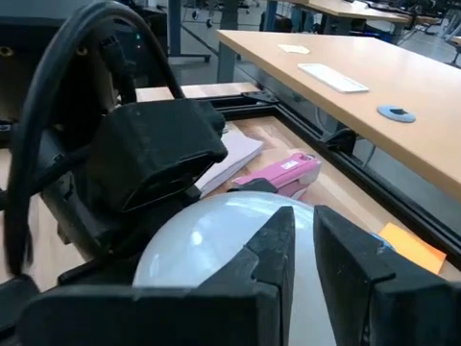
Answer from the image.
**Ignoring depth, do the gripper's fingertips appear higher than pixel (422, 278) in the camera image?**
Yep.

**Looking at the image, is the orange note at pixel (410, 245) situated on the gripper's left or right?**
Right for the orange note at pixel (410, 245).

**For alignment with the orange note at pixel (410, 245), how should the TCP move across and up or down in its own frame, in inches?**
Aligning the claw with the orange note at pixel (410, 245) in the gripper's frame takes 6.0 inches right and 5.8 inches down.

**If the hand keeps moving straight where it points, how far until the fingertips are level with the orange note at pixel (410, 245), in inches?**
8.6 inches forward.

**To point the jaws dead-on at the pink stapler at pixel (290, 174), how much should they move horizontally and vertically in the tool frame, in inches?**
The gripper should go 0.4 inches right and 2.6 inches down.

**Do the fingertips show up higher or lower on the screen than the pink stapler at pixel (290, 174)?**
The fingertips are lower in the 2D image.

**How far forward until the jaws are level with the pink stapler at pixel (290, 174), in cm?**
Around 23.2 centimetres forward.

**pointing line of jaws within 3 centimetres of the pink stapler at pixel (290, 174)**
Nope

